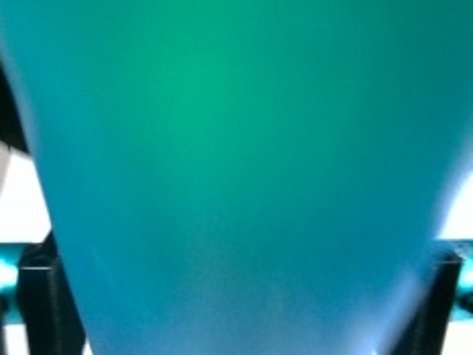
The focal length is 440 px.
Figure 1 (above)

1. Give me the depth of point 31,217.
Roughly 249 mm from the viewpoint.
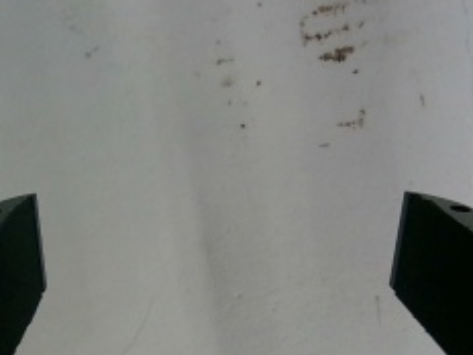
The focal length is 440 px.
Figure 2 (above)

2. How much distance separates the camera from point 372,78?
Close to 229 mm.
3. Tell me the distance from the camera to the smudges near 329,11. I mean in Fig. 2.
Looks like 223 mm.
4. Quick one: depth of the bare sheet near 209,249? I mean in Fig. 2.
230 mm from the camera.
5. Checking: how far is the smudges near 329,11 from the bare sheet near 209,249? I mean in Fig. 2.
Somewhere around 131 mm.
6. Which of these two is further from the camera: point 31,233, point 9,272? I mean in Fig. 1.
Point 31,233 is deeper.
